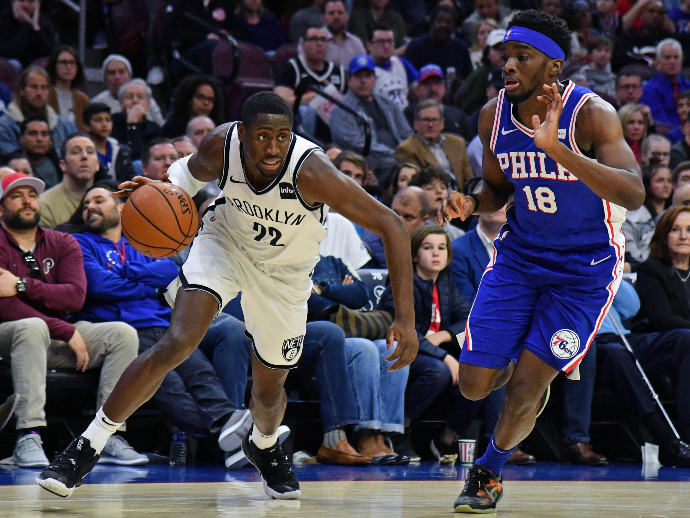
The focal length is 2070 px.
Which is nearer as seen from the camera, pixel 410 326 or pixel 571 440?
pixel 410 326

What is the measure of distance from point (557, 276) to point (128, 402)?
1.77m

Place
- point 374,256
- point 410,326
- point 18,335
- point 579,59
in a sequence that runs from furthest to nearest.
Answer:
point 579,59 > point 374,256 > point 18,335 > point 410,326

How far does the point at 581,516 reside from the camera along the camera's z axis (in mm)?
7937

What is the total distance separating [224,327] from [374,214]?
473cm

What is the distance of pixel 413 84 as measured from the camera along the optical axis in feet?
71.5

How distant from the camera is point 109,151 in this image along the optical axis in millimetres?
16456

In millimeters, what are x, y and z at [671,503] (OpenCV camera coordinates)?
(1423, 1065, 9011)

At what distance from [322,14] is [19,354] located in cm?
1216

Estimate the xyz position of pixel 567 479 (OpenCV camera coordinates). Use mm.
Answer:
(1216, 1210, 11330)

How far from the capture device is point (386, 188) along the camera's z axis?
1767 centimetres

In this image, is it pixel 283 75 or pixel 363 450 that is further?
pixel 283 75

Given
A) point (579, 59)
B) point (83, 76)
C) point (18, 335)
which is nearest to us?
point (18, 335)

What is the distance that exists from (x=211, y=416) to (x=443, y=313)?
95.2 inches

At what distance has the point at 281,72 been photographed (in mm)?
19963

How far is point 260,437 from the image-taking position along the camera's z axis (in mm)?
9163

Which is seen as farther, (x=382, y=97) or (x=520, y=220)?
(x=382, y=97)

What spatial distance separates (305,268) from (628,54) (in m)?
17.6

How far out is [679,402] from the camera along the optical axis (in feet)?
45.2

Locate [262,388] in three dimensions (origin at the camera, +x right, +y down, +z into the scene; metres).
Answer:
(-0.36, 0.56, 8.90)

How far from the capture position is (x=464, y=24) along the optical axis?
83.0 feet

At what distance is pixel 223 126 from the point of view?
8.58 metres

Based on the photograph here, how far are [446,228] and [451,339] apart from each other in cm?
194
